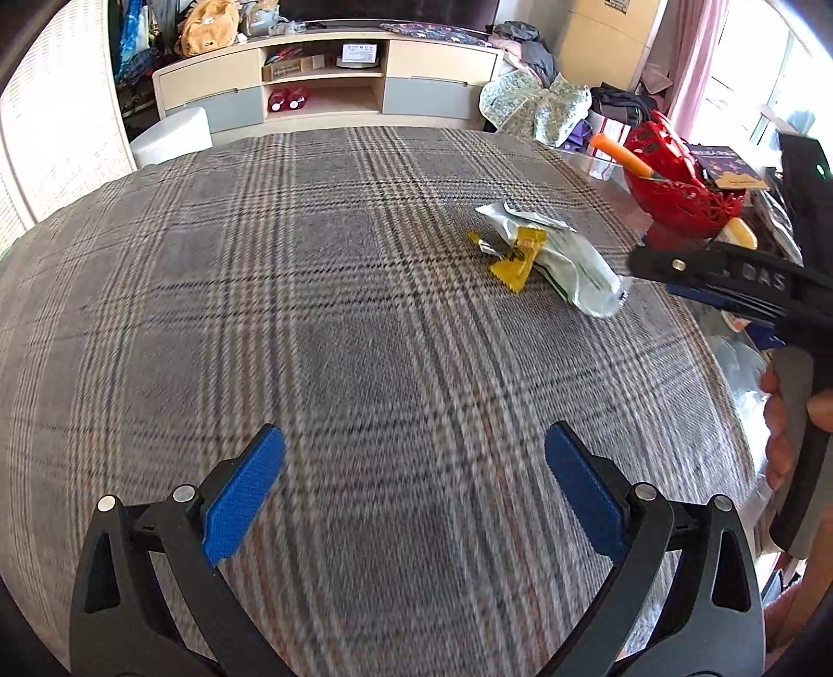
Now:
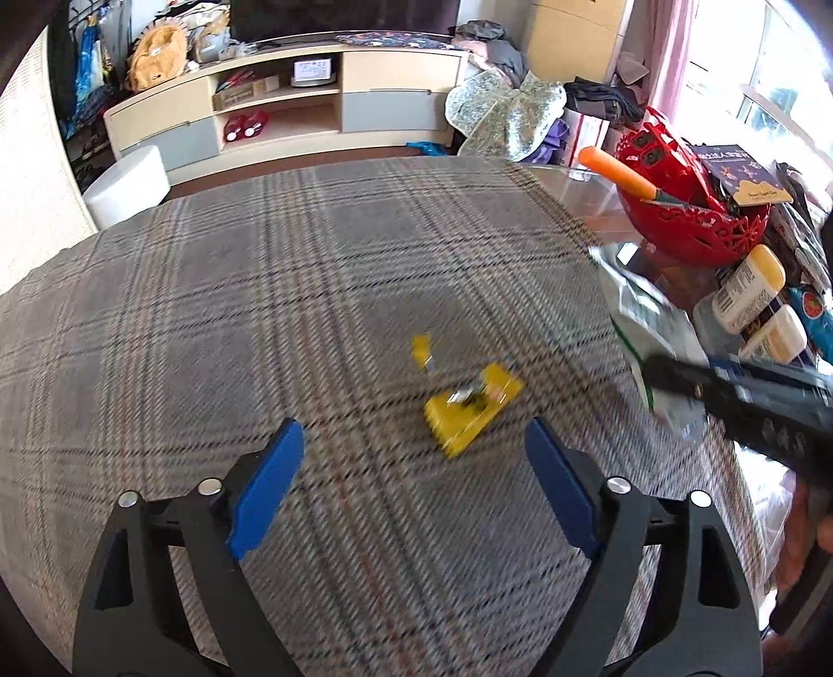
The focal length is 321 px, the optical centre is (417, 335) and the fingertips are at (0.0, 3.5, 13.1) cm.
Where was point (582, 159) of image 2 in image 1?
[596, 143]
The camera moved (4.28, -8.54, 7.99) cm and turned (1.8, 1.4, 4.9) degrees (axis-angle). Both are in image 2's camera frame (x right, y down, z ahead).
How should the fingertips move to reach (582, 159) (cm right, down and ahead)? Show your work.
In image 1: (596, 143)
Lens distortion: too large to triangulate
Depth ≈ 22.5 cm
Right of the camera ≈ 14.7 cm
Down from the camera ≈ -15.6 cm
From the fingertips = (right, down, depth) − fingertips = (14.7, -15.6, 22.5) − (0.0, 3.5, 13.1) = (14.7, -19.1, 9.4) cm
Between the fingers? no
